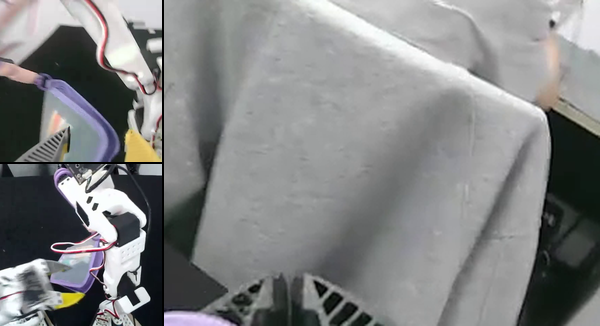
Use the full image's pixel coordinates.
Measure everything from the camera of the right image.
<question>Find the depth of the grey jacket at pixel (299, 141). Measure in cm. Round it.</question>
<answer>about 60 centimetres</answer>
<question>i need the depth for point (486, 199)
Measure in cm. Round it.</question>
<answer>about 59 centimetres</answer>
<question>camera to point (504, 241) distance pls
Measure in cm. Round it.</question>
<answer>about 62 centimetres</answer>
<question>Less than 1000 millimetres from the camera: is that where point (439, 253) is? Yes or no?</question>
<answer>yes</answer>
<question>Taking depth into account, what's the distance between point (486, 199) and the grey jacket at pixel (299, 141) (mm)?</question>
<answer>about 186 millimetres</answer>
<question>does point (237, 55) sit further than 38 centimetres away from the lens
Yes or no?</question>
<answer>yes</answer>
